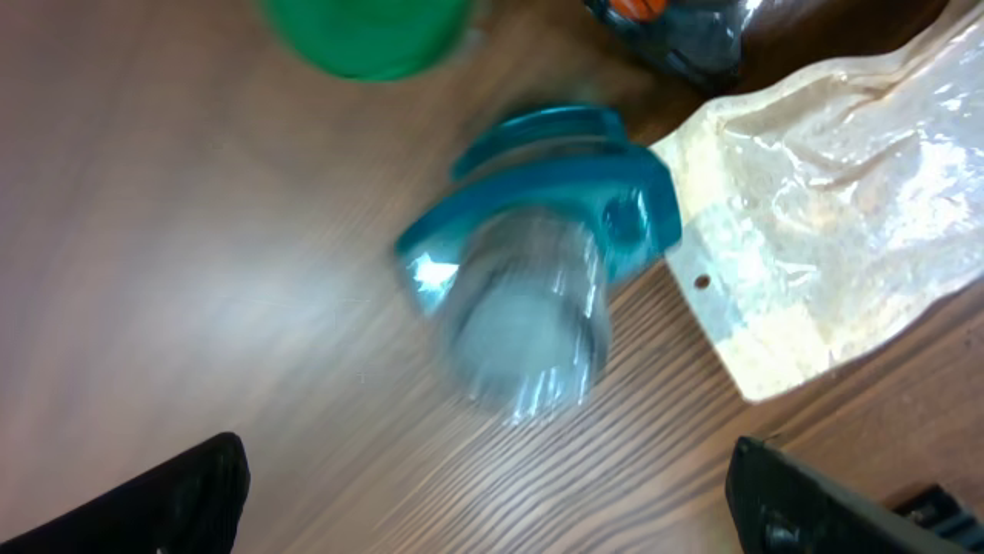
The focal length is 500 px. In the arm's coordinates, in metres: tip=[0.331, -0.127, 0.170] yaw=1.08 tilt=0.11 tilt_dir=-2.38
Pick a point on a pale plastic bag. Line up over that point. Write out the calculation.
Pale plastic bag: pixel (824, 163)
Spot straight below the gripper: (523, 211)
Offset right in the image ≈ 0.123 m
Offset up in the image ≈ 0.035 m
Image right, in the arm's axes = (cos(yaw), sin(yaw)) = (cos(1.08), sin(1.08)) = (0.471, 0.882)
Image up, in the arm's axes = (-sin(yaw), cos(yaw)) = (-0.882, 0.471)
Move = offset right × image right + offset up × image up = 0.123 × (0.471, 0.882) + 0.035 × (-0.882, 0.471) = (0.027, 0.125) m
Goal = tip + move = (0.331, -0.127) + (0.027, 0.125) = (0.358, -0.002) m
Length of the move = √(0.027² + 0.125²) = 0.128 m
Lined up before the move (within 0.02 m)? 0.128 ≥ 0.02, so no
